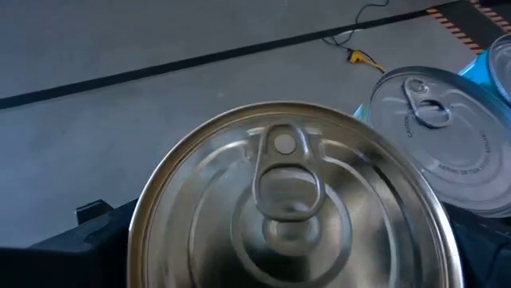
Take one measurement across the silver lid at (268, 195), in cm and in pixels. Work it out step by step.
True size ≈ 8.5 cm
Edges: (142, 195), (433, 195)
Size in pixels = 433 - 142 = 291 px
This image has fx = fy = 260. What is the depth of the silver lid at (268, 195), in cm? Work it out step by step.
Distance from the camera = focal length * true size / size in pixels = 260 * 8.5 / 291 = 7.6 cm
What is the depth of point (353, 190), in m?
0.081
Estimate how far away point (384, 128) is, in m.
0.131
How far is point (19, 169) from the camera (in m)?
1.102
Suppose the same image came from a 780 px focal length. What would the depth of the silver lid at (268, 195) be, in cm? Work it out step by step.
Distance from the camera = focal length * true size / size in pixels = 780 * 8.5 / 291 = 22.8 cm
